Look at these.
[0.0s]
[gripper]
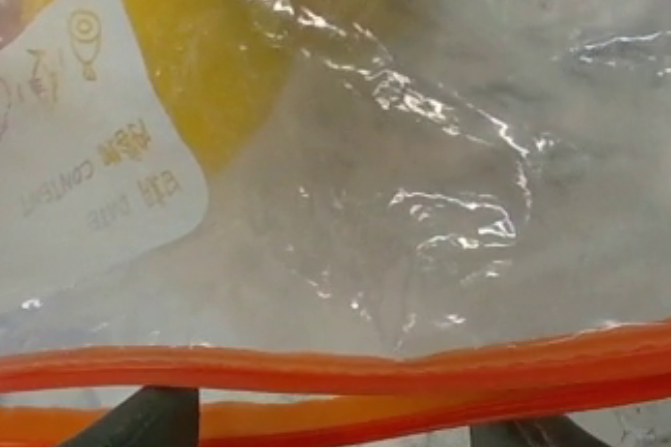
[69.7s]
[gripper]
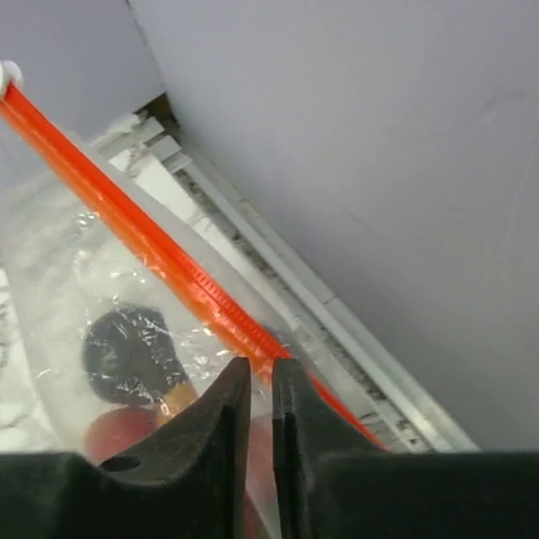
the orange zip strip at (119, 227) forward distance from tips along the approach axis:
3.8 centimetres.
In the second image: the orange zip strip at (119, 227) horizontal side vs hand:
Left.
